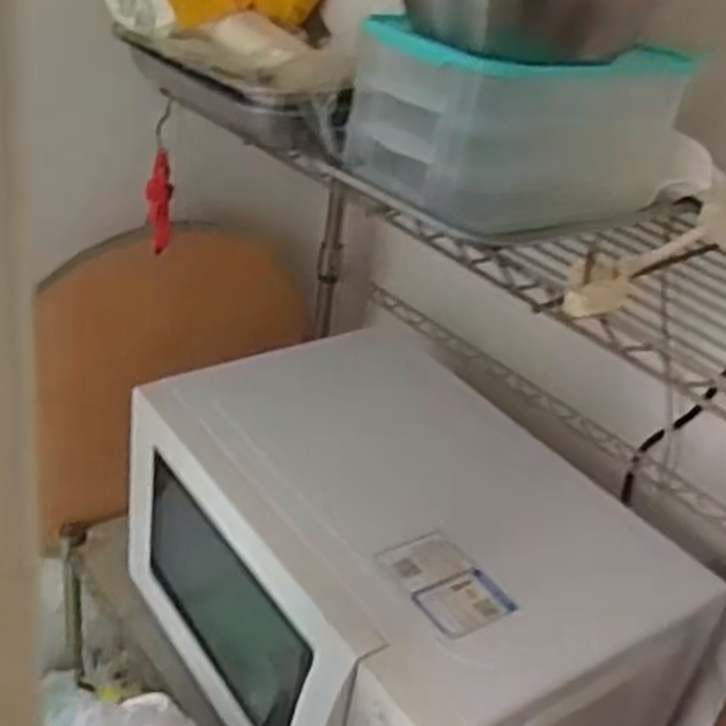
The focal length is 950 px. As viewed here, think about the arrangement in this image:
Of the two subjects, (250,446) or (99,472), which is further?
(99,472)

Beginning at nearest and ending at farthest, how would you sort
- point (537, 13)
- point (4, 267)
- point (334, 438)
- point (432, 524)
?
point (4, 267) → point (537, 13) → point (432, 524) → point (334, 438)

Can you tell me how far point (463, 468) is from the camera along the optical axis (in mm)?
843

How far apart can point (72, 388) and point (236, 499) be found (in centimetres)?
38.6

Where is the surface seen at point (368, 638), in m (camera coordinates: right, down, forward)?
(0.004, 0.187, 0.648)

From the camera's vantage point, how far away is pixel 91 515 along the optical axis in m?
1.11

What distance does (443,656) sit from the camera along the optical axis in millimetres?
650

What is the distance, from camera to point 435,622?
0.67 metres

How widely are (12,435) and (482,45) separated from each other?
41.9 cm

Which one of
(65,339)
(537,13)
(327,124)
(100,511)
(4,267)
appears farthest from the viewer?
(100,511)

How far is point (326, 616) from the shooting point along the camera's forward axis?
0.66 m

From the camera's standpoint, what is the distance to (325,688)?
0.65 meters

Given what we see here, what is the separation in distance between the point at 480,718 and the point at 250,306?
0.62 metres

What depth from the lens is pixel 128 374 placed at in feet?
3.54

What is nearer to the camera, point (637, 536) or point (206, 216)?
point (637, 536)

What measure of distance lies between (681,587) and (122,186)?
23.45 inches

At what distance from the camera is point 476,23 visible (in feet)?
1.89

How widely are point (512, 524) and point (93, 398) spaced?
52.9 centimetres

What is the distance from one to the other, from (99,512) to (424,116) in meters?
0.73

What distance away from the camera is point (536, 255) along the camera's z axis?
2.002 feet

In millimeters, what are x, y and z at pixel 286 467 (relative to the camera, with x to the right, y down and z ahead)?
(-66, 89, 808)

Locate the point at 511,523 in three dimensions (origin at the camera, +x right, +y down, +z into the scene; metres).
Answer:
(0.118, 0.128, 0.773)
